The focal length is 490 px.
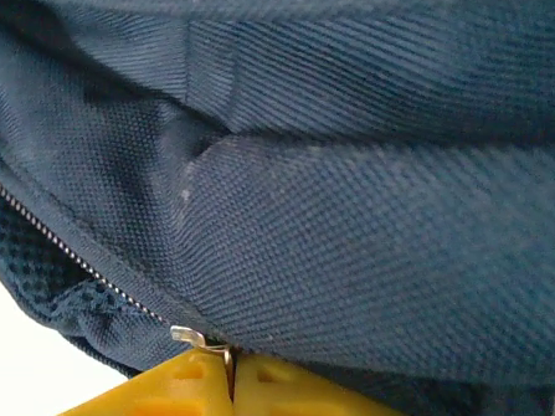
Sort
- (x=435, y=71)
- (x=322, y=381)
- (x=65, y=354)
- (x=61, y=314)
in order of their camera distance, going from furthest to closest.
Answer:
(x=65, y=354)
(x=61, y=314)
(x=322, y=381)
(x=435, y=71)

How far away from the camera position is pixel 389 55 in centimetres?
5.8

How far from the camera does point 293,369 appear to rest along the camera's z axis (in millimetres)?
82

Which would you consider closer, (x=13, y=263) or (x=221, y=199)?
(x=221, y=199)

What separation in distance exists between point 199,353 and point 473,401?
0.044 m

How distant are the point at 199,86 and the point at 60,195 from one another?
0.108 ft

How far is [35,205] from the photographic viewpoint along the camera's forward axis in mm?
90

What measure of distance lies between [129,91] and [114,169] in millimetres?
17

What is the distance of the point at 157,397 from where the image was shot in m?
0.071

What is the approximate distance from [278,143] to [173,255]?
25 millimetres

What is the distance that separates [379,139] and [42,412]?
0.533ft

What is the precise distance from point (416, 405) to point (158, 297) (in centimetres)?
4.1

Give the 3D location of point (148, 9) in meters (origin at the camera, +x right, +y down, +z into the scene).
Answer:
(-0.020, -0.031, 0.073)

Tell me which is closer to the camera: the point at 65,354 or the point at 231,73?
the point at 231,73

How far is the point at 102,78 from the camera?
0.299 feet

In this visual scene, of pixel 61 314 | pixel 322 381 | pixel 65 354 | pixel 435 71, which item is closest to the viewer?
pixel 435 71

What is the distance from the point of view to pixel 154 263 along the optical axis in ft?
0.258

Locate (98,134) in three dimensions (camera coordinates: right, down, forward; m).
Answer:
(-0.032, -0.013, 0.086)

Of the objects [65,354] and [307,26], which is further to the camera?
[65,354]

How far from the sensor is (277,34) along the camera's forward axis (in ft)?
0.215

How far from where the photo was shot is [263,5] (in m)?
0.063

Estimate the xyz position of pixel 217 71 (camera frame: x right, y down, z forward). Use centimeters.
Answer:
(-0.9, -2.1, 7.5)

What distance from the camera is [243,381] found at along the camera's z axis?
7.6 cm
